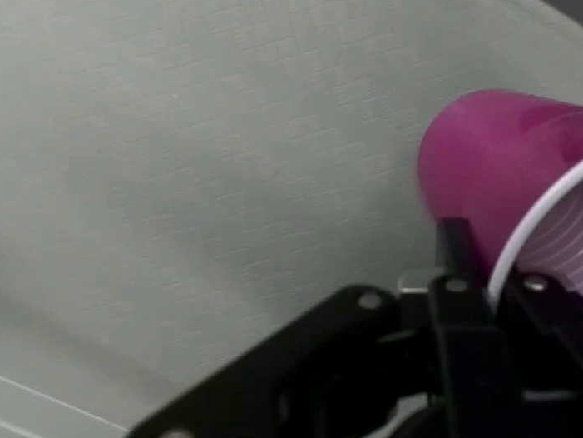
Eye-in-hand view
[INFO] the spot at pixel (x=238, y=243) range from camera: 27 cm
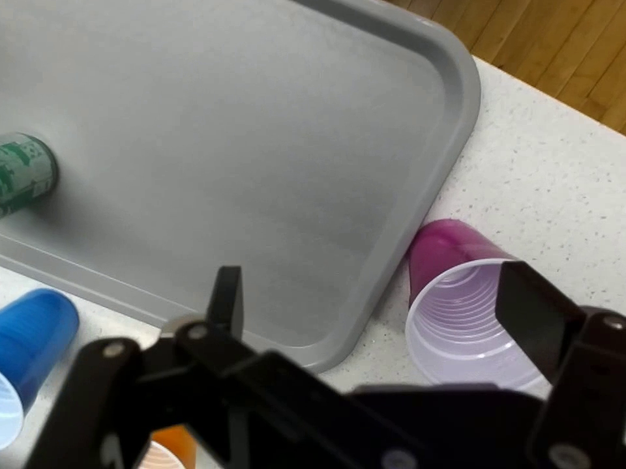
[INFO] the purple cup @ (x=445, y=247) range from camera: 32 cm
